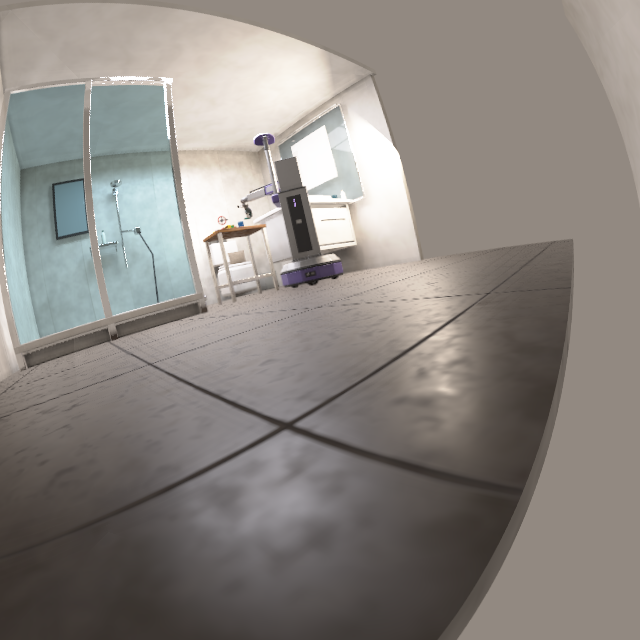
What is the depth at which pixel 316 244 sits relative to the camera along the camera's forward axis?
2774 millimetres

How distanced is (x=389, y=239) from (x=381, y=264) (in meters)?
0.359

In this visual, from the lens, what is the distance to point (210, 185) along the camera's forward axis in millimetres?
4576

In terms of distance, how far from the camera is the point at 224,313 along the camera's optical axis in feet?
6.189

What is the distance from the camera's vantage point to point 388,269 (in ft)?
9.419

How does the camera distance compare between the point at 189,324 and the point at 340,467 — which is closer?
the point at 340,467

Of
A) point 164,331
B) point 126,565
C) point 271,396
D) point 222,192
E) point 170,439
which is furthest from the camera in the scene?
point 222,192

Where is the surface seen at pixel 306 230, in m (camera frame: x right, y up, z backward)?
(-0.122, 0.808, -2.753)

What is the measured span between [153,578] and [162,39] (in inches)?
133.22

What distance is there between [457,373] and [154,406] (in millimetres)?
389

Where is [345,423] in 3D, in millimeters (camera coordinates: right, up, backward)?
(21, -87, -253)

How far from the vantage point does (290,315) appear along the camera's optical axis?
105.0 cm

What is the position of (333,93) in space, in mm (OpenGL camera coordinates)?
(189, 3165, -3592)

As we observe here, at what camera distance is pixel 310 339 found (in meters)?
0.610

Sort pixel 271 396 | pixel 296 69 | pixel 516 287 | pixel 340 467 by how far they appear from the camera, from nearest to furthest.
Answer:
pixel 340 467 < pixel 271 396 < pixel 516 287 < pixel 296 69

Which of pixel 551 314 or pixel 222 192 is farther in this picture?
pixel 222 192

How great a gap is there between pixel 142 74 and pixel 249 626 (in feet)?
12.326

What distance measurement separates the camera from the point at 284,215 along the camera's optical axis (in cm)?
273.7

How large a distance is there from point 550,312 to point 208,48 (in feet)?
11.328

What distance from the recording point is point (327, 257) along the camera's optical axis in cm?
285.3

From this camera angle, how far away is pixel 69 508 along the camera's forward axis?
0.529ft

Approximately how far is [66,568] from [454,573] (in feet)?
0.701

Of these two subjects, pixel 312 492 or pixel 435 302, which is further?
pixel 435 302
